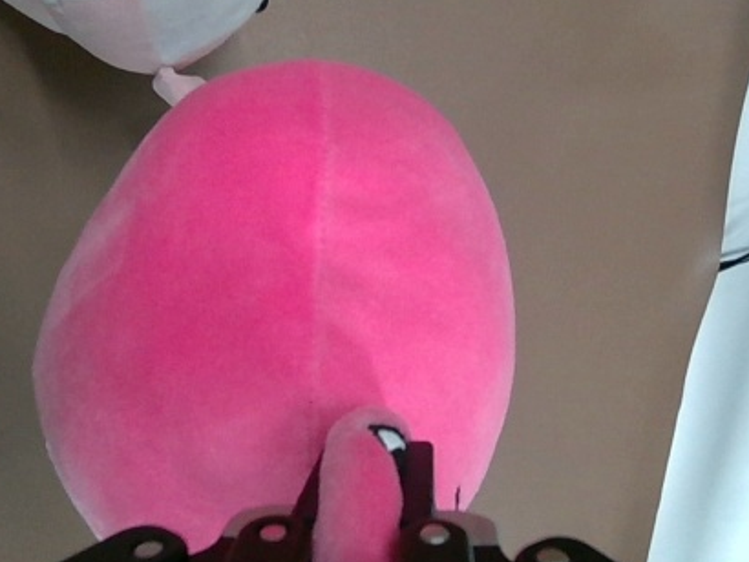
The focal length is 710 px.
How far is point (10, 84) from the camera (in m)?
0.412
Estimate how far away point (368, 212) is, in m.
0.178
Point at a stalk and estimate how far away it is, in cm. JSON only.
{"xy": [362, 493], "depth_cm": 12.0}
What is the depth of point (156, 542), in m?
0.113
